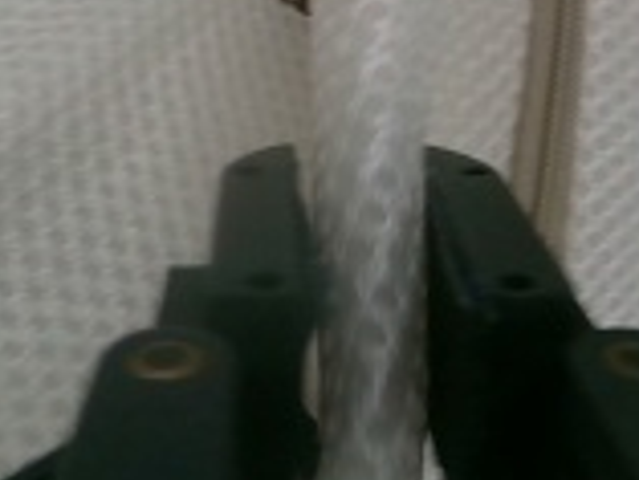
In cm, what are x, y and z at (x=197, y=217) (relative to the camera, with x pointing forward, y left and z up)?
(14.6, 2.0, 0.4)

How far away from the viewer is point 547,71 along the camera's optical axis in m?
0.143

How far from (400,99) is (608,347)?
1.54 inches

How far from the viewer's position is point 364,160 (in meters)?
0.096

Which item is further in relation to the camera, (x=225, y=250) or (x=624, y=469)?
(x=225, y=250)

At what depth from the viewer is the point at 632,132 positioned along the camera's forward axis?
0.144m

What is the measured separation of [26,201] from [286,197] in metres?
0.064

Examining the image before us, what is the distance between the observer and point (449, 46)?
0.134 m

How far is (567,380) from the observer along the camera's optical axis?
0.070 metres

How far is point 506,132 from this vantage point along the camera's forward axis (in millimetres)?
141

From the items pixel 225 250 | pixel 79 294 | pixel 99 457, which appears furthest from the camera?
pixel 79 294

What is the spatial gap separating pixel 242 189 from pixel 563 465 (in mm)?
43

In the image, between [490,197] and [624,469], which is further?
[490,197]

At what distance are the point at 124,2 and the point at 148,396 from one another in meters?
0.112

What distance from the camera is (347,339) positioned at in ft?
0.301

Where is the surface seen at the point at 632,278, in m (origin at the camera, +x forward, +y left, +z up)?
(0.143, -0.049, -0.006)

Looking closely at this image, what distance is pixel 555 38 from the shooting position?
14.3 cm

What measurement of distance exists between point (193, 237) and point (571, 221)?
0.197ft

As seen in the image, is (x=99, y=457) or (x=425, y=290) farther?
(x=425, y=290)

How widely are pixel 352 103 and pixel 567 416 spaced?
43 mm

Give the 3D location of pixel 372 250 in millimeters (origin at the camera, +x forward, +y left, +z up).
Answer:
(92, -5, -1)

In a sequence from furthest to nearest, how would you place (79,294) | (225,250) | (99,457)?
1. (79,294)
2. (225,250)
3. (99,457)

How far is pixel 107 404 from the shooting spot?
0.064 meters
